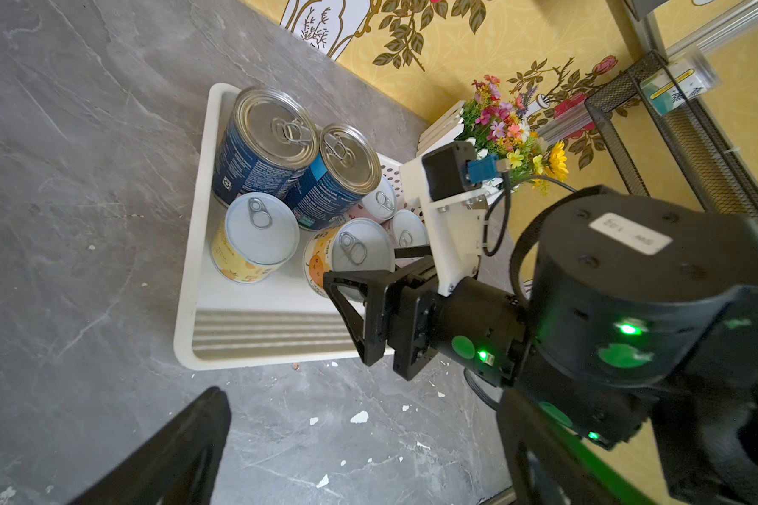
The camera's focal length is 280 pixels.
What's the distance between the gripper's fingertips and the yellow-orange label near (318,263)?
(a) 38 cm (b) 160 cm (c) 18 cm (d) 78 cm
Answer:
c
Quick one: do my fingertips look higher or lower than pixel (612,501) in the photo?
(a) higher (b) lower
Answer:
a
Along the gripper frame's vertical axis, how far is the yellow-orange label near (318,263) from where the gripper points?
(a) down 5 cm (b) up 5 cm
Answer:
a
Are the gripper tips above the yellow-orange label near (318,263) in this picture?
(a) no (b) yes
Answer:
a
